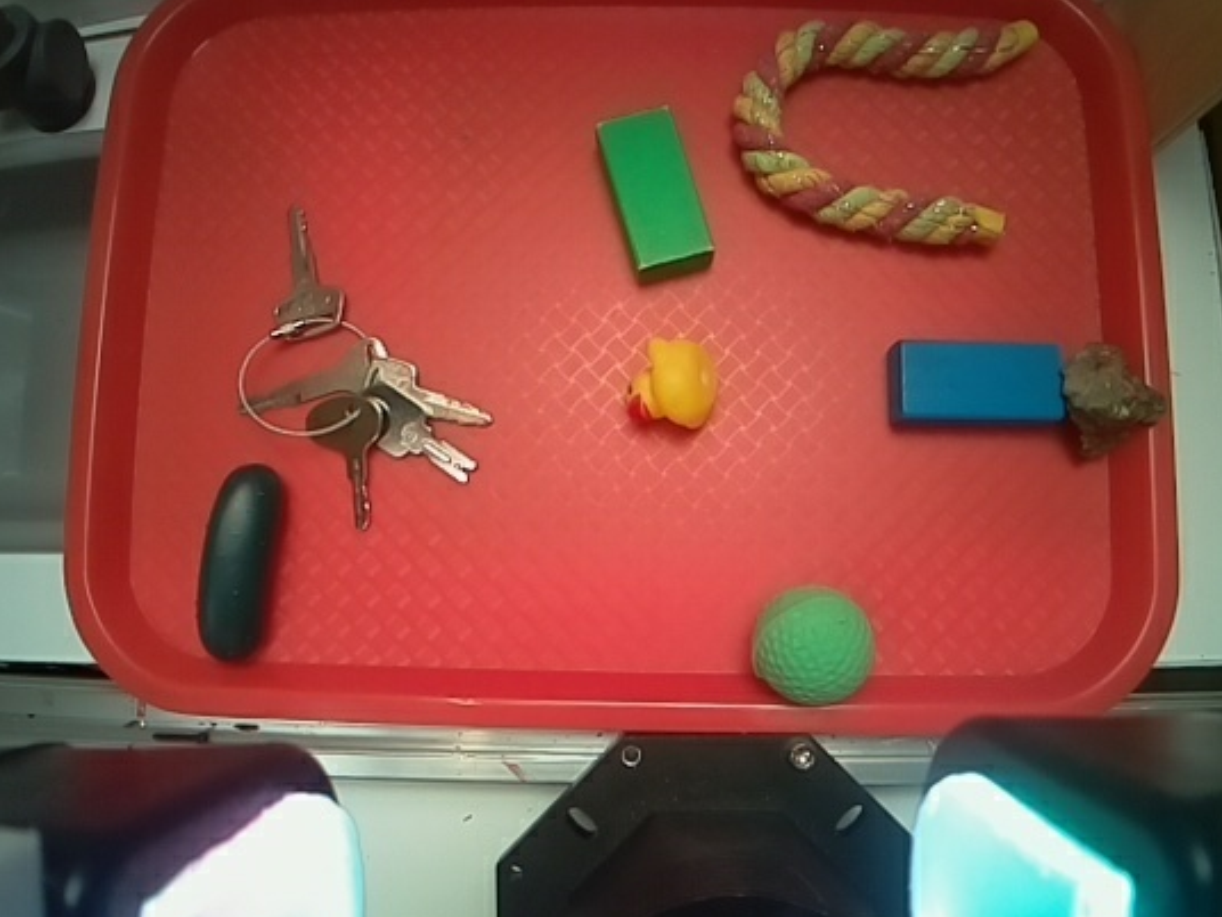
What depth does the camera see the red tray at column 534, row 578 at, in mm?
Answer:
290 mm
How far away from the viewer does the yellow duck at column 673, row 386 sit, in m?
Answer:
0.267 m
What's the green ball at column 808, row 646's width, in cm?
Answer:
4.2 cm
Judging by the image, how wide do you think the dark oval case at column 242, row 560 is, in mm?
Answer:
24 mm
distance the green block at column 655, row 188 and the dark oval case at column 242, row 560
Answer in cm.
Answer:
20.8 cm
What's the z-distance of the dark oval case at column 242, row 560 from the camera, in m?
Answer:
0.272 m
